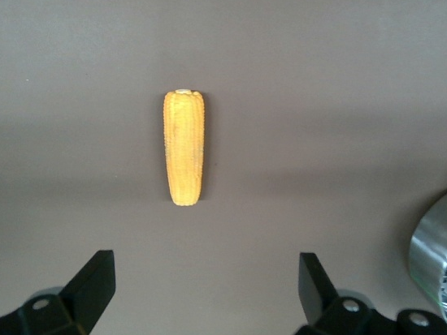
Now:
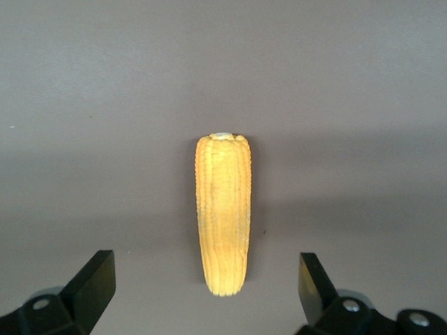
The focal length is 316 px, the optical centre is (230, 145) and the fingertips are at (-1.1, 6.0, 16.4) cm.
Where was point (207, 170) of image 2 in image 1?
[171, 115]
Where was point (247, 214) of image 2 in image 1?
[200, 147]
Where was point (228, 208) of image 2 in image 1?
[186, 142]
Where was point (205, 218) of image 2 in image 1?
[169, 149]
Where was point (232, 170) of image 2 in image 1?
[189, 115]
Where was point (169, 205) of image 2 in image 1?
[145, 142]
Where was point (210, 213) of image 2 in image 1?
[173, 145]
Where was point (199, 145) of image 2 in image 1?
[166, 97]
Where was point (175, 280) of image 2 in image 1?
[150, 197]
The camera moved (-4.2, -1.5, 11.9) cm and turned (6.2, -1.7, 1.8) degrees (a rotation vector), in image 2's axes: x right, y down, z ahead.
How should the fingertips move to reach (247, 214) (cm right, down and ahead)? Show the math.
Same point in image 1: (200, 147)
Lens distortion: small
Corrected for the turn = (200, 147) rotated by (-6.2, 1.7, -1.8) degrees = (210, 182)
Parallax in x = 210 − 247 = -37 px
Pixels from centre = 210 − 230 = -20 px
Depth = (focal length × move right − pixels from centre × move ahead) / parallax = (316 × (-4.2) − (-20) × 11.9) / (-37) = (-1327.2 − (-238)) / (-37) = -1089.2 / (-37) = 29.4 cm
Right of the camera = (x − centre x) × depth / focal length = (247 − 230) × 29.4 / 316 = 1.6 cm
Down from the camera = (y − centre y) × depth / focal length = (214 − 145) × 29.4 / 316 = 6.4 cm
From the fingertips = (right, down, depth) − fingertips = (1.6, 6.4, 29.4) − (-1.1, 6.0, 16.4) = (2.7, 0.4, 13.0) cm
Would the fingertips close on that exact spot? no
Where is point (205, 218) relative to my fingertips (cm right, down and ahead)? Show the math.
Same point in image 1: (169, 149)
Lens distortion: small
Corrected for the turn = (169, 149) rotated by (-6.2, 1.7, -1.8) degrees = (179, 185)
Parallax in y = 185 − 218 = -33 px
Pixels from centre = 185 − 145 = 40 px
Depth = (focal length × move down − pixels from centre × move ahead) / parallax = (316 × (-1.5) − 40 × 11.9) / (-33) = (-474 − 476) / (-33) = -950 / (-33) = 28.8 cm
Right of the camera = (x − centre x) × depth / focal length = (205 − 230) × 28.8 / 316 = -2.3 cm
Down from the camera = (y − centre y) × depth / focal length = (218 − 145) × 28.8 / 316 = 6.7 cm
From the fingertips = (right, down, depth) − fingertips = (-2.3, 6.7, 28.8) − (-1.1, 6.0, 16.4) = (-1.2, 0.7, 12.4) cm
Would the fingertips close on that exact spot? no
